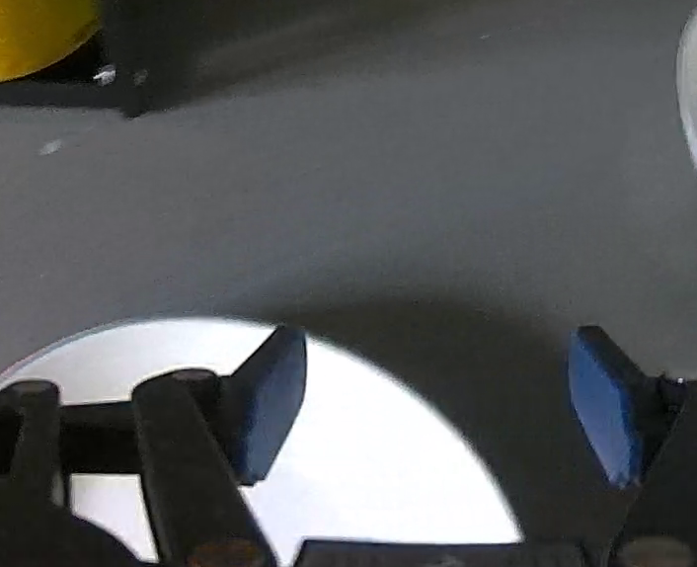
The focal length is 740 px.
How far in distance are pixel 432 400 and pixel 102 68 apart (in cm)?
18.7

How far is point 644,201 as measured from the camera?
33.3cm

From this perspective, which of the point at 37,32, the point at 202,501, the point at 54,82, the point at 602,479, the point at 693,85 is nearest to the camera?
the point at 202,501

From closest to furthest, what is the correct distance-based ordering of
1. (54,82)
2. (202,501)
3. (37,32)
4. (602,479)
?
(202,501), (37,32), (54,82), (602,479)

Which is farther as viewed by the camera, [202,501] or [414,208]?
[414,208]

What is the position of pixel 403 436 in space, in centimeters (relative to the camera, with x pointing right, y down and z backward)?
(1.8, 5.4, -25.4)

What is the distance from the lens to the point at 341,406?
257mm

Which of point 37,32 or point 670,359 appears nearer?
point 37,32

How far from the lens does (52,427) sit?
0.291 feet

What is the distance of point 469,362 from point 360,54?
0.146m

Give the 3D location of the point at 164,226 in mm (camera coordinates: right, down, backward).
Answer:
(-74, -21, -288)

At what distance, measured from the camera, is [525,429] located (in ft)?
0.974

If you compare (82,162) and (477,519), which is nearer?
(477,519)

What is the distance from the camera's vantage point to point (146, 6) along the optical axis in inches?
12.15

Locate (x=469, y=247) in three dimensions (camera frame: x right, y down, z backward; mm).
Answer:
(52, -15, -312)

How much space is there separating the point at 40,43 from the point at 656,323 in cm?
29.0

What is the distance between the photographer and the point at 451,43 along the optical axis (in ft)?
1.094

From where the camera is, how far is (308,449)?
0.265 m

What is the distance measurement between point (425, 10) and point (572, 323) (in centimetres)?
16.5

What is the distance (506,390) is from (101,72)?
0.209 metres

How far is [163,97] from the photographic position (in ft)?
0.986

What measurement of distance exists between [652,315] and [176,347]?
0.694 feet

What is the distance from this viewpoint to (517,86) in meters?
0.334
